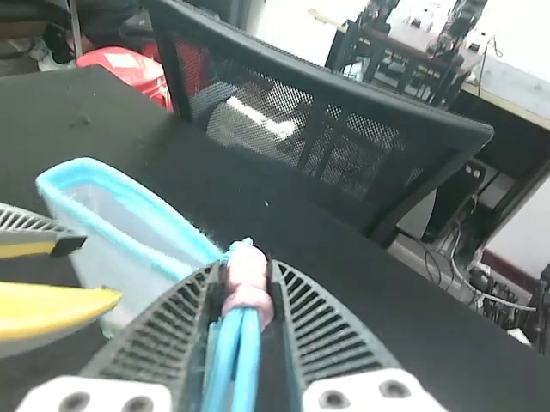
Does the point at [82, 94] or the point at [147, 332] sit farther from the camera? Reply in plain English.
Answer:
Probably the point at [82, 94].
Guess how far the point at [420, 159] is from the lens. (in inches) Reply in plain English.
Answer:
Close to 18.2 inches.
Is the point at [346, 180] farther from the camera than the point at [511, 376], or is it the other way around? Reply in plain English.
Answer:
The point at [346, 180] is further.
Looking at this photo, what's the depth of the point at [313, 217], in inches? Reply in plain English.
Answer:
20.5 inches from the camera.
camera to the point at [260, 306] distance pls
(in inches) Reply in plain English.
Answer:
I'd estimate 4.8 inches.
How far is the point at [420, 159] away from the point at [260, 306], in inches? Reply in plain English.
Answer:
roughly 15.4 inches
